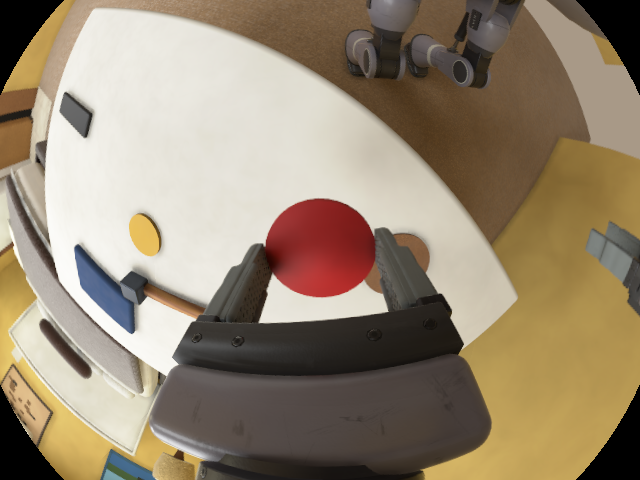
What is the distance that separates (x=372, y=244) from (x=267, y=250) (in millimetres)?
74

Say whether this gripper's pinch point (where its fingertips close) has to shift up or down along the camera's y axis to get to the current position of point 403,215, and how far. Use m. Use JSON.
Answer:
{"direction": "up", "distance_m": 0.046}

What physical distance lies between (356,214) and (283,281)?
7.6cm

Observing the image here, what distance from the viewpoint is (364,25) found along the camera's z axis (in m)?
0.62

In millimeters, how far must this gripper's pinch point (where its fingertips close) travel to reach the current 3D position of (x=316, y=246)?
14

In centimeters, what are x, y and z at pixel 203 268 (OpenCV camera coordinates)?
(-21.4, 5.2, 34.6)

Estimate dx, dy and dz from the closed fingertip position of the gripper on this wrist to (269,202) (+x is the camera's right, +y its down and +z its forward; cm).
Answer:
(-7.3, -6.3, 14.1)

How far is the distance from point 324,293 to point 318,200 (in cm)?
7.5

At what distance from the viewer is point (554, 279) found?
1.956 ft

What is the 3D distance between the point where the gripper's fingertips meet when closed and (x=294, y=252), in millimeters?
20

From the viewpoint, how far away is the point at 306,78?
0.717ft

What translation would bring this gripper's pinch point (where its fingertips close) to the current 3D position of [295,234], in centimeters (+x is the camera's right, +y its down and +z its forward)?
(-1.7, -1.3, -1.4)

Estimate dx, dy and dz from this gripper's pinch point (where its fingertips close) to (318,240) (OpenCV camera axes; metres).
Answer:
(-0.001, -0.009, -0.015)

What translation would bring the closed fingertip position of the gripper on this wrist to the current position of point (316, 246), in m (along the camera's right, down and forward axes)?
(-0.003, -0.005, -0.013)

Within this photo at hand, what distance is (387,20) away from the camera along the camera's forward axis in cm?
27.2

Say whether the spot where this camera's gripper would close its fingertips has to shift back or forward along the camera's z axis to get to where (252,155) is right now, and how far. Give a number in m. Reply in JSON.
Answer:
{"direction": "forward", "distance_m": 0.111}

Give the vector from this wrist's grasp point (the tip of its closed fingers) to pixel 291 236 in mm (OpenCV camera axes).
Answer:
(-19, -11, -13)

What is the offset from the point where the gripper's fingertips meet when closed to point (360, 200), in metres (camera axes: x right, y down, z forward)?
(0.057, -0.065, 0.138)

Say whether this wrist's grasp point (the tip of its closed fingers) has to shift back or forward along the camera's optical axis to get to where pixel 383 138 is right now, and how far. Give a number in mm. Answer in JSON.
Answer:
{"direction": "forward", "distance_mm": 99}

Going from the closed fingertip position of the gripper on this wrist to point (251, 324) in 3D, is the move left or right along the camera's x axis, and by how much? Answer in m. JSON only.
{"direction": "left", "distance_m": 0.024}
